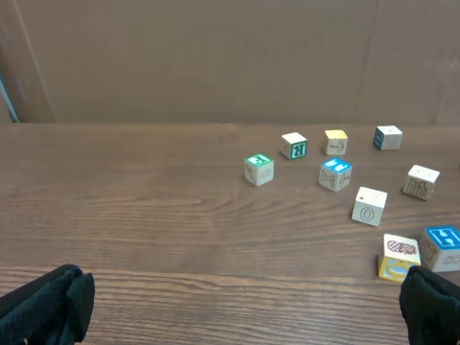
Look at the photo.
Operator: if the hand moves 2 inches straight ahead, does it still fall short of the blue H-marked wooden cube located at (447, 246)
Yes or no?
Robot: yes
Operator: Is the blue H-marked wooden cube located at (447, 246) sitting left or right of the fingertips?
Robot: right
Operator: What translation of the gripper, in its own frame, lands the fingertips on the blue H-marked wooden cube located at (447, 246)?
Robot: right by 7.6 inches; down by 4.4 inches; forward by 6.1 inches
